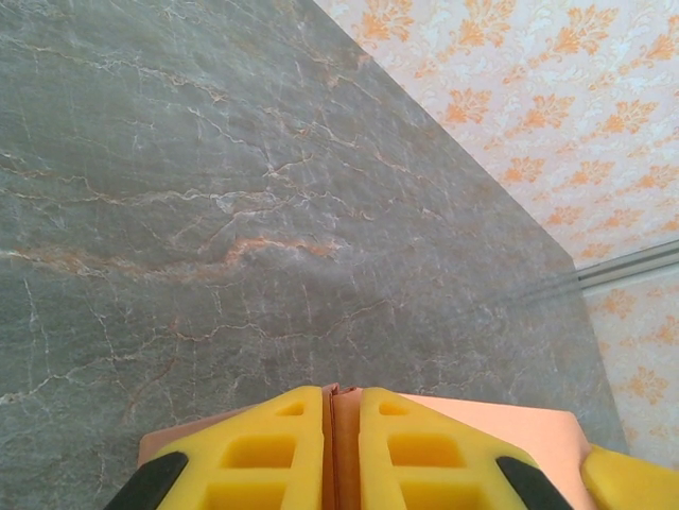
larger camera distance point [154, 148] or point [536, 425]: Point [154, 148]
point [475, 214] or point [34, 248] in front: Point [34, 248]
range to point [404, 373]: 27.7 cm
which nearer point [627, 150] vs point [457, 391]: Point [457, 391]
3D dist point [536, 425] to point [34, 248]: 19.8 cm
